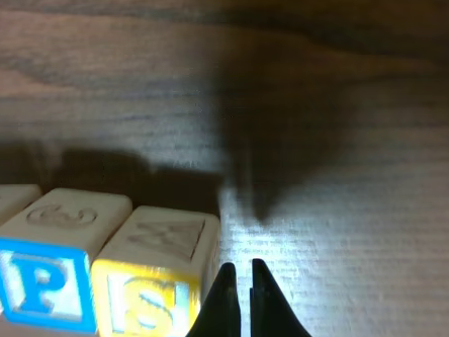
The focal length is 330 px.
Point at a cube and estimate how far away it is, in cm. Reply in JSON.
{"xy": [40, 248], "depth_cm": 8.5}
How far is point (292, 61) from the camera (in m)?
0.089
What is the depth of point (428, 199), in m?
0.099
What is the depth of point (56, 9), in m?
0.092
